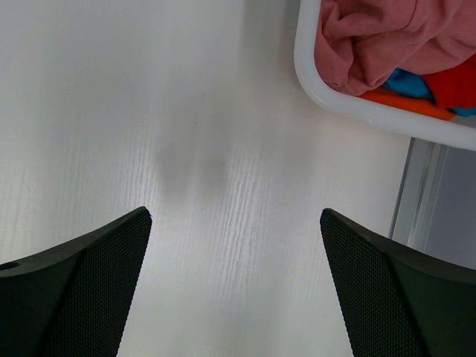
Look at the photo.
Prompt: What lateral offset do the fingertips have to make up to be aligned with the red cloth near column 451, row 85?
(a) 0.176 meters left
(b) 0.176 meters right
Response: (b) 0.176 meters right

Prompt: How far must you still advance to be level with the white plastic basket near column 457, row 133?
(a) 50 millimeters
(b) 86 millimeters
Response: (b) 86 millimeters

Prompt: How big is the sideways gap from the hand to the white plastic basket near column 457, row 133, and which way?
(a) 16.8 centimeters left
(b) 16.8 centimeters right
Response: (b) 16.8 centimeters right

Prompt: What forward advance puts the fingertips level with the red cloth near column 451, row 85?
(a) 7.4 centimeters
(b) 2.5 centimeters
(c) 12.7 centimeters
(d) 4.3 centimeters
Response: (c) 12.7 centimeters

